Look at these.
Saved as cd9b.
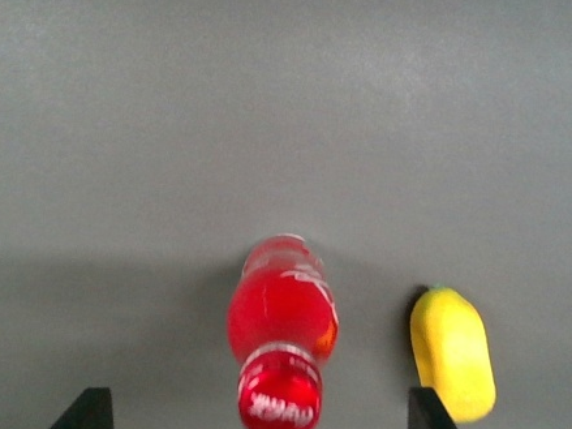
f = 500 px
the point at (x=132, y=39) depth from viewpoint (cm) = 32.2
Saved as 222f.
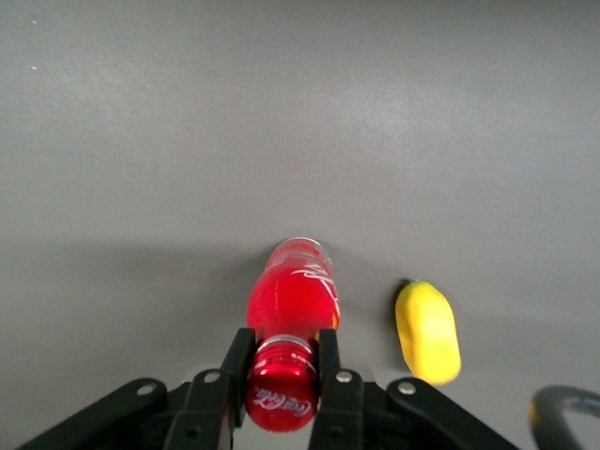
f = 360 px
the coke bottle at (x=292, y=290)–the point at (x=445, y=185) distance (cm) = 19.9
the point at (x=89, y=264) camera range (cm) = 31.9
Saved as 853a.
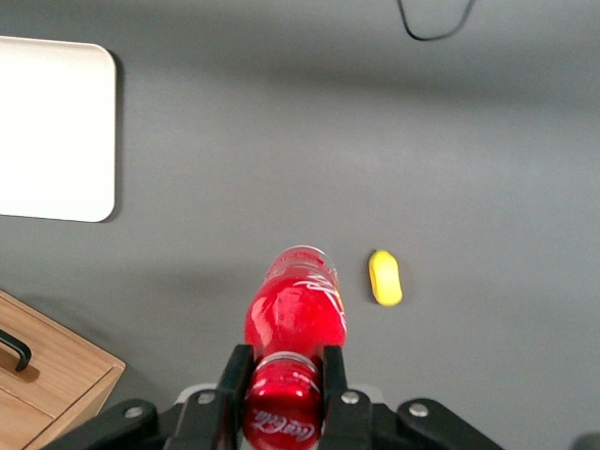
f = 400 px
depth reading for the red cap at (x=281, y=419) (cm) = 12.0
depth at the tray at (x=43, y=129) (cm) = 61.8
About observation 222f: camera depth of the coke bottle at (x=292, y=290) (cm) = 17.5
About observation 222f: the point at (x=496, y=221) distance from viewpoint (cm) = 31.7
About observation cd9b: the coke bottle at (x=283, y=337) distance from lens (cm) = 18.4
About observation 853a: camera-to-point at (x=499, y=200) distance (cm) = 61.6
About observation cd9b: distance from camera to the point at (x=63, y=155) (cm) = 33.0
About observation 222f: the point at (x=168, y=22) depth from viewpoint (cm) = 29.3
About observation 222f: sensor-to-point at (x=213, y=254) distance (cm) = 31.8
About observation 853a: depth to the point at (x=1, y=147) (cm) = 62.4
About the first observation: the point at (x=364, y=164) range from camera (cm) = 33.2
